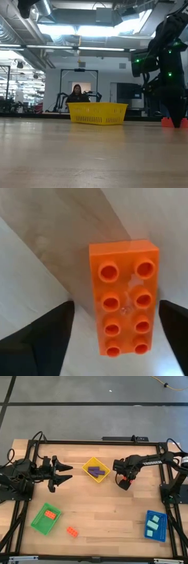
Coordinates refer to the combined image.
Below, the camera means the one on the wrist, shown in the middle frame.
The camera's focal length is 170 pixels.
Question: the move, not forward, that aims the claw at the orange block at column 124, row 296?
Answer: right 0.1 cm / up 2.0 cm

